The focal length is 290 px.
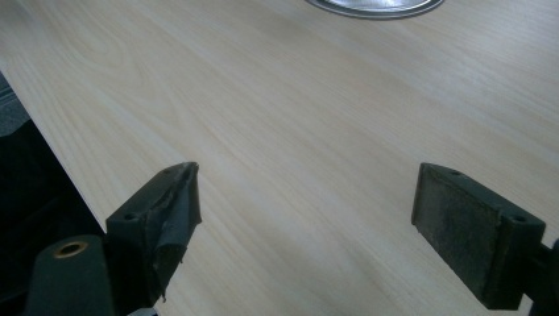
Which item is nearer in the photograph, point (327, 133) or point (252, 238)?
point (252, 238)

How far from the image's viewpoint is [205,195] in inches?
5.96

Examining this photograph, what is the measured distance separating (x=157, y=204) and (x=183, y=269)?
2.93 inches

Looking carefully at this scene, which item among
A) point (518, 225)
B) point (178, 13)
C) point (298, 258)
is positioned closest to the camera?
point (518, 225)

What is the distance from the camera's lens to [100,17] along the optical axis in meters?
0.24

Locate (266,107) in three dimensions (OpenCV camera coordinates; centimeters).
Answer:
(-0.8, -3.3, 18.5)

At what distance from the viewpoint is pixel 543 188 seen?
15.0 centimetres

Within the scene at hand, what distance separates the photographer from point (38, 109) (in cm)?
18.7

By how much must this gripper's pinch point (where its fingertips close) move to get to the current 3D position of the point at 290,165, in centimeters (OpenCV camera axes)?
(-0.2, -0.2, 4.8)

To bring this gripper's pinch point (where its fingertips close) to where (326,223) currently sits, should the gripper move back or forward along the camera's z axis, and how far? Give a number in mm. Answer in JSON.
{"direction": "forward", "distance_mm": 29}

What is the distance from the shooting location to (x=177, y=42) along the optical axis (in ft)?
0.74

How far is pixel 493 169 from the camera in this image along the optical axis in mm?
157

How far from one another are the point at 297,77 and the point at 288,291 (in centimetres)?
13.8

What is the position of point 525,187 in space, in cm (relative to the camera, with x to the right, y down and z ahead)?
(13.0, 1.6, 15.0)

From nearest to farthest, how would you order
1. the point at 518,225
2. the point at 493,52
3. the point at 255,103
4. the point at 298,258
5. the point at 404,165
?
the point at 518,225
the point at 298,258
the point at 404,165
the point at 255,103
the point at 493,52

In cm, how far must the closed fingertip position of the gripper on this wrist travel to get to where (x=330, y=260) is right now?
4.8

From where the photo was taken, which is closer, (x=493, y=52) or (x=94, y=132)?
(x=94, y=132)

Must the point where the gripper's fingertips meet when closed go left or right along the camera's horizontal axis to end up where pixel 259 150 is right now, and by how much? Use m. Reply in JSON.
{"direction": "left", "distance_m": 0.020}

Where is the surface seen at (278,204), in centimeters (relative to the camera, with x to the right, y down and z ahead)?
(0.0, 2.4, 14.8)

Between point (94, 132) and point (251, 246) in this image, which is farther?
point (94, 132)

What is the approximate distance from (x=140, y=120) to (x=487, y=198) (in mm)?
181

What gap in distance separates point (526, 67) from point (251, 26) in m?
0.20

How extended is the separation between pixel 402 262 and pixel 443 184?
0.06 metres

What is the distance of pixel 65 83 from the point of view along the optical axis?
0.20m

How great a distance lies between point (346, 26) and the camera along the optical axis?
23.1 centimetres

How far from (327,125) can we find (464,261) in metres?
0.11

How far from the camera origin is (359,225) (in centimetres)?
14.1
